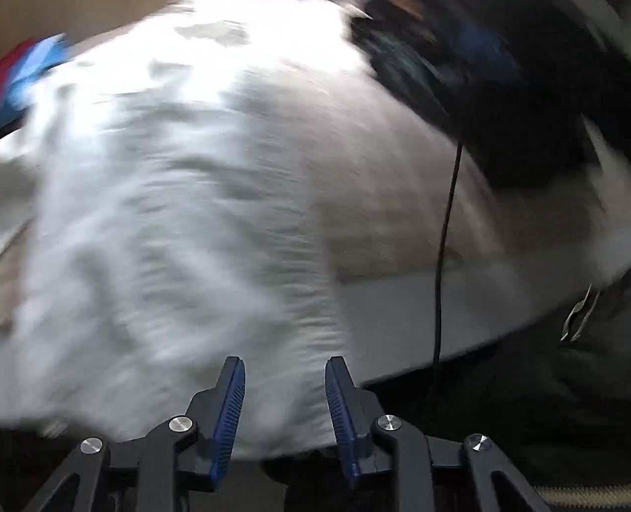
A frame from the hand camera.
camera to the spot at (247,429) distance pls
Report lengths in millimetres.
I'd say 149 mm.
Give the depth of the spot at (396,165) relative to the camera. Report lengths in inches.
The spot at (396,165) sits about 10 in away.
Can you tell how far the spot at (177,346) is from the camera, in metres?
0.16 m.
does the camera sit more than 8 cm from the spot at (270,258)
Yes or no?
yes
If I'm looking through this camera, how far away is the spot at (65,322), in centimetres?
Maybe 14 cm.
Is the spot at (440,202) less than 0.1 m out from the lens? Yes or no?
no
